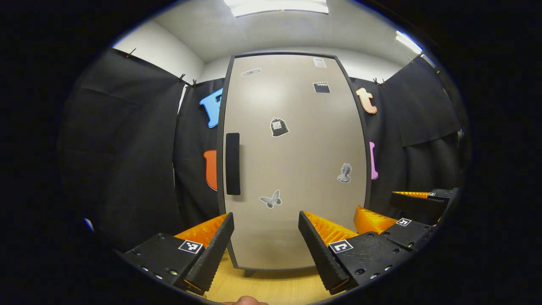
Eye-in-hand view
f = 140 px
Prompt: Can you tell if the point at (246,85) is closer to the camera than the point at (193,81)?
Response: yes

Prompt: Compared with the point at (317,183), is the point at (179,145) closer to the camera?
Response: no

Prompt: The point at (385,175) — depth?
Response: approximately 70.8 cm

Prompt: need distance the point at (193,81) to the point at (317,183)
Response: approximately 141.8 cm

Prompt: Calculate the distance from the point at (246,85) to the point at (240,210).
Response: approximately 36.3 cm

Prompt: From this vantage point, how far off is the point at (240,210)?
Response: approximately 28.2 cm

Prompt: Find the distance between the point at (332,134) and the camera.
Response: approximately 29.7 cm

